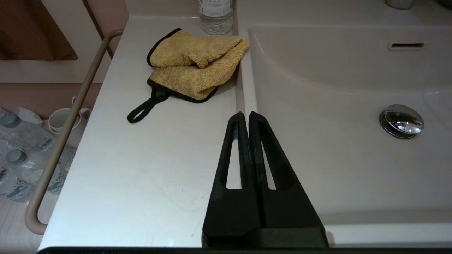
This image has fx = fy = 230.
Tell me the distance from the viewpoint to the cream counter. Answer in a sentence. It's about 29.2 cm away.
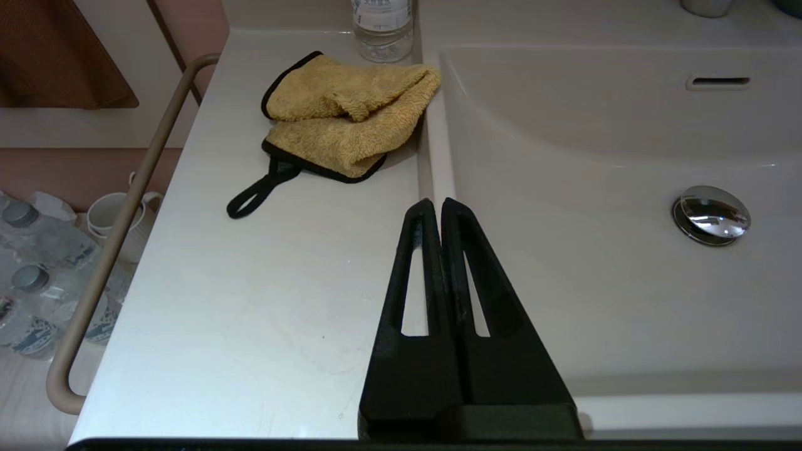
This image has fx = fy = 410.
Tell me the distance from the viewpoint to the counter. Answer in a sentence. It's about 28.5 cm away.
